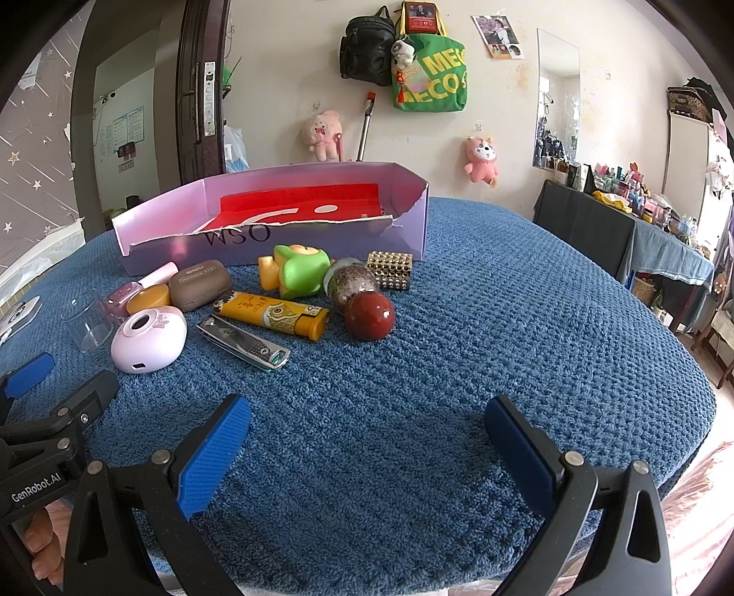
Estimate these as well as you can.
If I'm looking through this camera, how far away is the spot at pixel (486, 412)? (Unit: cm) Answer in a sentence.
In this image, the depth of the spot at pixel (486, 412) is roughly 10.2 cm.

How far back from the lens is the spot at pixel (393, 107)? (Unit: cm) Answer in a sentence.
Looking through the camera, the spot at pixel (393, 107) is about 97.6 cm away.

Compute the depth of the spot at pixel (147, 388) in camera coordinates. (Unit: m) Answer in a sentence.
The camera sees the spot at pixel (147, 388) at a depth of 0.110 m.

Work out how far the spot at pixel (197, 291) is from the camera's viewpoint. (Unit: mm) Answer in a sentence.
The range from the camera to the spot at pixel (197, 291) is 168 mm.

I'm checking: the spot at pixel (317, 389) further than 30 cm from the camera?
No.

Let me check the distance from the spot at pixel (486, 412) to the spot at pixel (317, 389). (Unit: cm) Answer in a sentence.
A straight line from the spot at pixel (486, 412) to the spot at pixel (317, 389) would be 7.2 cm long.

